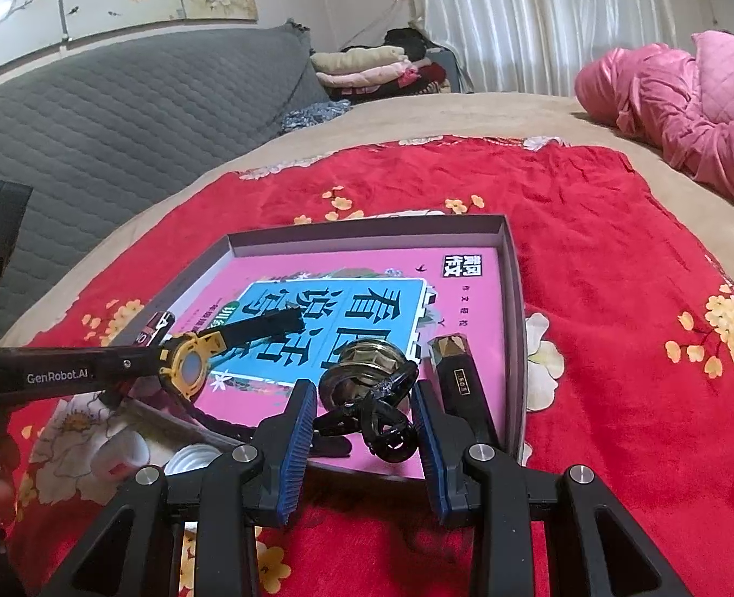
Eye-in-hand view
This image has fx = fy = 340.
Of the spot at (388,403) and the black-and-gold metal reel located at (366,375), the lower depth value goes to the spot at (388,403).
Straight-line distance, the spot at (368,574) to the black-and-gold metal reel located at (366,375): 3.6 inches.
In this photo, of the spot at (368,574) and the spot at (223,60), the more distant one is the spot at (223,60).
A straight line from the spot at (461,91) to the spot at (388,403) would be 107.7 inches long.
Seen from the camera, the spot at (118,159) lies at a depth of 25.6 inches.
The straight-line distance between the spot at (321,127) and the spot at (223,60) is 20.2 inches.
